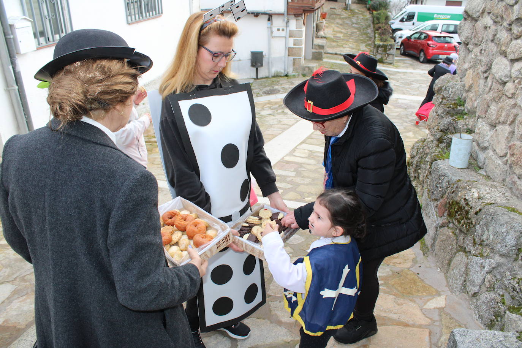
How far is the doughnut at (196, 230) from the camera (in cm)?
211.1
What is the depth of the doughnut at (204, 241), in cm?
202.3
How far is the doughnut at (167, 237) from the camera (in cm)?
209.2
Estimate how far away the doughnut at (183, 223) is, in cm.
216.2
